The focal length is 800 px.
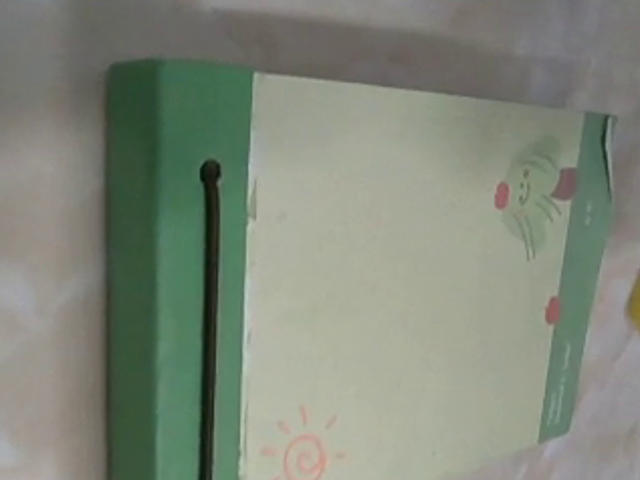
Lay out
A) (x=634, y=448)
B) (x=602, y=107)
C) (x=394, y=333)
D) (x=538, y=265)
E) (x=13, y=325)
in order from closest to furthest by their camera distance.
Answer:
(x=13, y=325) < (x=394, y=333) < (x=538, y=265) < (x=602, y=107) < (x=634, y=448)

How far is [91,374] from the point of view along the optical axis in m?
0.14

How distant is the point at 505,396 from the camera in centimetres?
20.4

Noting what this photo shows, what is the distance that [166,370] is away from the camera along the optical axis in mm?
131

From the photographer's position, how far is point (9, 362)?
0.425ft

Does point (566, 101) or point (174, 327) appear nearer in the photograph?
point (174, 327)

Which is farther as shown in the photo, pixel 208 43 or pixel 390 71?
pixel 390 71

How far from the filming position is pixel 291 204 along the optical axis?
14.7 cm

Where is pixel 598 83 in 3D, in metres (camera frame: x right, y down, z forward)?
(0.082, -0.046, 0.245)

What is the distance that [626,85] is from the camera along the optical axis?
0.26 meters

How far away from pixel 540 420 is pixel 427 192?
0.09 m

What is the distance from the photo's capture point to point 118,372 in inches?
5.43

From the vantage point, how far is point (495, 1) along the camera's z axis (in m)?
0.21

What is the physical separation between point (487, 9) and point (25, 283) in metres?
0.13

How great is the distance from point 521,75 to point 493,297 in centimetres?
6.3

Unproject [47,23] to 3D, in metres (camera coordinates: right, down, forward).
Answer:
(-0.044, -0.035, 0.129)

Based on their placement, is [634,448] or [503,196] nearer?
[503,196]

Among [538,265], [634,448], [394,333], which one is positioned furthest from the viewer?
[634,448]

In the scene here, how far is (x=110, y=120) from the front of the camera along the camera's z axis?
13.4cm

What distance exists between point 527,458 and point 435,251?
0.10 m

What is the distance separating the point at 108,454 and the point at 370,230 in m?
0.07

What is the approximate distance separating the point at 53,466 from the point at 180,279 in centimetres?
4.3

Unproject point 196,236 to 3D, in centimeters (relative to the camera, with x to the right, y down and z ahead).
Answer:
(-2.1, 0.0, 13.2)
